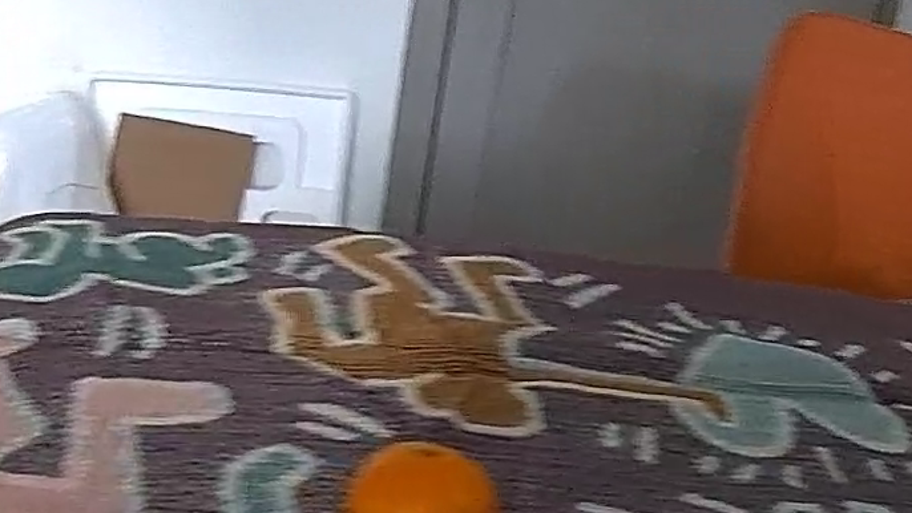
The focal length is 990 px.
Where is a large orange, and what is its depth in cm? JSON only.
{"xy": [420, 508], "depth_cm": 27.6}
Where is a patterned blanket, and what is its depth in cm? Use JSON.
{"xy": [80, 417], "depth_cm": 33.0}
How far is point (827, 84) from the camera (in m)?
0.745
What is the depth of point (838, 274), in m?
0.772
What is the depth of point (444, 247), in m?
0.513
